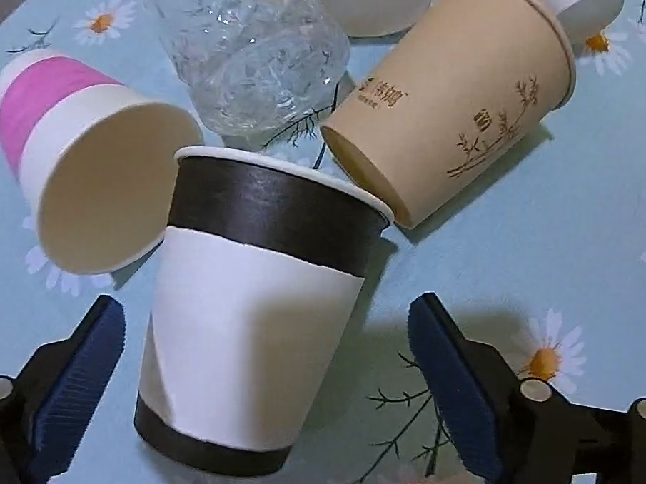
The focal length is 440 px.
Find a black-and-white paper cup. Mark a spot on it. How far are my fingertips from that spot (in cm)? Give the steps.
Where the fingertips would meet: at (268, 301), depth: about 13.1 cm
Black-and-white paper cup: at (269, 245), depth: about 11.3 cm
Forward = object depth - fingertip depth = 11.3 - 13.1 = -1.8 cm
Right of the fingertips: about 0.0 cm
Down from the fingertips: about -2.0 cm
Total distance = sqrt(forward^2 + right^2 + down^2) = sqrt((-1.8)^2 + 0.0^2 + (-2.0)^2) = 2.7 cm
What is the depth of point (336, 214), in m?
0.116
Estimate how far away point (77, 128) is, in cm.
12.8
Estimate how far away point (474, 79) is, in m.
0.131
